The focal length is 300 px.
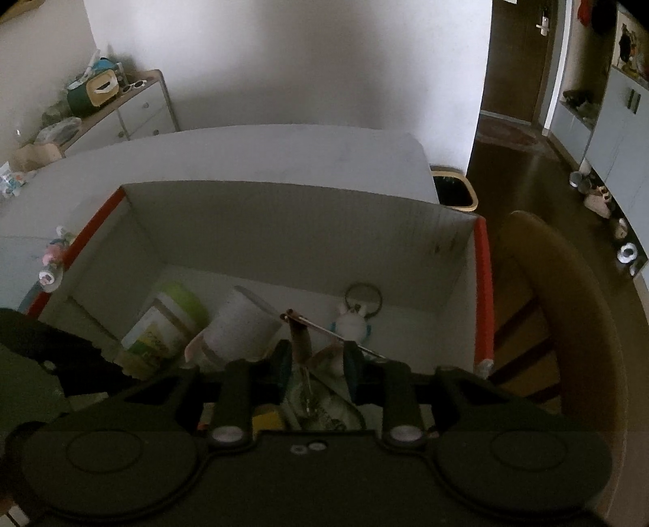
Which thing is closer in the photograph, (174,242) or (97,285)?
(97,285)

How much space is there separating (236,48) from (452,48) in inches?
29.80

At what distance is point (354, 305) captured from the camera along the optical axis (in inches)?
8.95

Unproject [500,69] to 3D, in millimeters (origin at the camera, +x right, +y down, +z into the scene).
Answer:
(1483, -1673, 1658)

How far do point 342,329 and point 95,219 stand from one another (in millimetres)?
210

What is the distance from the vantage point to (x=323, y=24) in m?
0.738

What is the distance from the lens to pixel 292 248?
21.2cm

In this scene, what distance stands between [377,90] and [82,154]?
956mm

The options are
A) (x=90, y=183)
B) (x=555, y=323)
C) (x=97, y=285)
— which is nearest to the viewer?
(x=97, y=285)

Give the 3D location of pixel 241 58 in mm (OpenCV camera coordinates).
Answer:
(-277, -803, 875)

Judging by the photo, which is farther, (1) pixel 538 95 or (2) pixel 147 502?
(1) pixel 538 95

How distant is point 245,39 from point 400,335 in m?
1.117

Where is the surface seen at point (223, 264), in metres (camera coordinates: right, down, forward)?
(-0.080, -0.011, 0.254)

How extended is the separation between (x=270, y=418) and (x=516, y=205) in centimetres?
174.8

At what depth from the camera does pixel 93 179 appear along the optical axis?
452 mm

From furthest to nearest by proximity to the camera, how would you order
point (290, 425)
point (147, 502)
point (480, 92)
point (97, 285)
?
point (480, 92) → point (97, 285) → point (290, 425) → point (147, 502)

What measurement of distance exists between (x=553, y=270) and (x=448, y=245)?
6.59 inches

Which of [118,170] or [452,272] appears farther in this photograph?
[118,170]

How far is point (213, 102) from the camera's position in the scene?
3.408 ft

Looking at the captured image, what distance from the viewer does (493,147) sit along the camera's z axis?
1.730 metres

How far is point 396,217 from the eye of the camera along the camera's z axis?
0.538 feet

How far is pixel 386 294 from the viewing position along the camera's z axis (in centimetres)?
21.8

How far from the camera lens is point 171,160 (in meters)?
0.430
